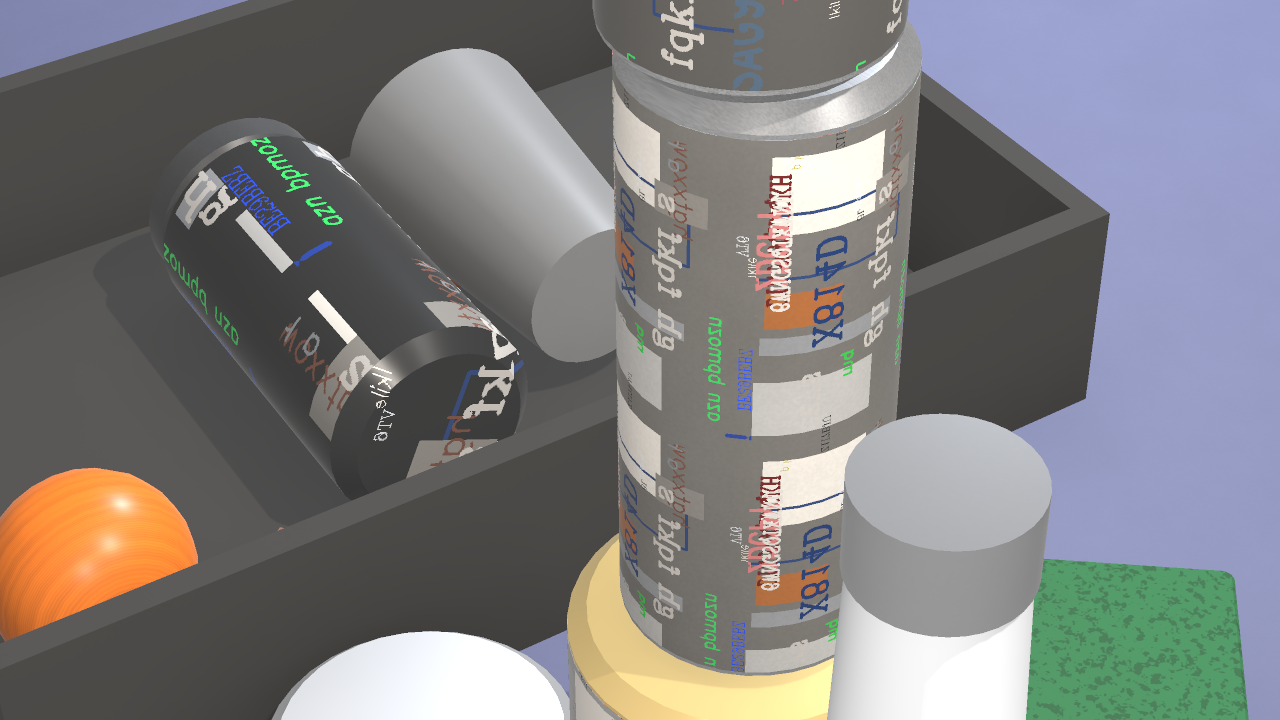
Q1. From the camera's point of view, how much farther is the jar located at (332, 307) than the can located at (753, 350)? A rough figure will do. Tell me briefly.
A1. Close to 336 millimeters.

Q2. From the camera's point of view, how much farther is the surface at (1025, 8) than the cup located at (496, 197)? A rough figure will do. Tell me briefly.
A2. Close to 210 millimeters.

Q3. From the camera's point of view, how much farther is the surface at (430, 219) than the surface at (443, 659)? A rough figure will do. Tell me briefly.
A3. Close to 137 millimeters.

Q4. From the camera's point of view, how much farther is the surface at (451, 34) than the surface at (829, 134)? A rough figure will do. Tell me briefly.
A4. Close to 533 millimeters.

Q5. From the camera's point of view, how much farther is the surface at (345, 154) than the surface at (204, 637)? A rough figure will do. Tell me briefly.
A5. Close to 267 millimeters.

